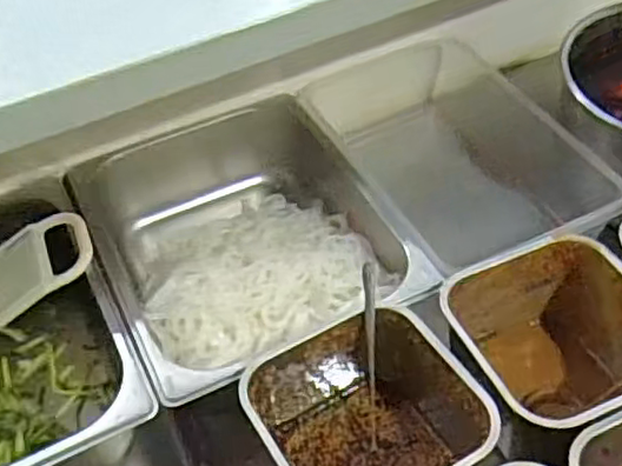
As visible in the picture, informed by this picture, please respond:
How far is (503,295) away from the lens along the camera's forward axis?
2.167 ft

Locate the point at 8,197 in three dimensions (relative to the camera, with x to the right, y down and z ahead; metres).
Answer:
(-0.320, -0.038, 0.778)

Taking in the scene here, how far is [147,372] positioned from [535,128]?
1.724ft

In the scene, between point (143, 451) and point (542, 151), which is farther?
point (542, 151)

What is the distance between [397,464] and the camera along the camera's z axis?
62.2 cm

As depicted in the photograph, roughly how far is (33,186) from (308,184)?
0.30 metres

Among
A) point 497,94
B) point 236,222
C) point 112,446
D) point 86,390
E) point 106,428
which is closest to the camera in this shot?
point 106,428

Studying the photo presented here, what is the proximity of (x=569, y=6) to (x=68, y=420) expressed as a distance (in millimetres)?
852

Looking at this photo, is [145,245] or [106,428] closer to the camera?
[106,428]

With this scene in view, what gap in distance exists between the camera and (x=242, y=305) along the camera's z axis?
67.9 centimetres

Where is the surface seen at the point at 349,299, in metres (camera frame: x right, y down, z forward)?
(0.036, 0.062, 0.694)

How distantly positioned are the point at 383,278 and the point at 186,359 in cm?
20.2

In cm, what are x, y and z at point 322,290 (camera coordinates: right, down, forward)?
(1.0, 5.3, 69.3)

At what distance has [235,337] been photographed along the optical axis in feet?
2.19

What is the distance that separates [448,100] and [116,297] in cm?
49.5

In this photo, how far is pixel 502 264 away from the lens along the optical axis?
2.133 ft

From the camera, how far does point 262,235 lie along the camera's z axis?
75.8 centimetres

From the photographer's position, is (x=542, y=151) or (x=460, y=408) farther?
(x=542, y=151)

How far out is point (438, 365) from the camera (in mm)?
590

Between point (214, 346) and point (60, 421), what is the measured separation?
0.531 ft

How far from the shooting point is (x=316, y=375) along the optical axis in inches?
24.57

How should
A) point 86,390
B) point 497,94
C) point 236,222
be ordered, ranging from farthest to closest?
point 497,94
point 236,222
point 86,390

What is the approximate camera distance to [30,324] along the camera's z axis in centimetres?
75.8
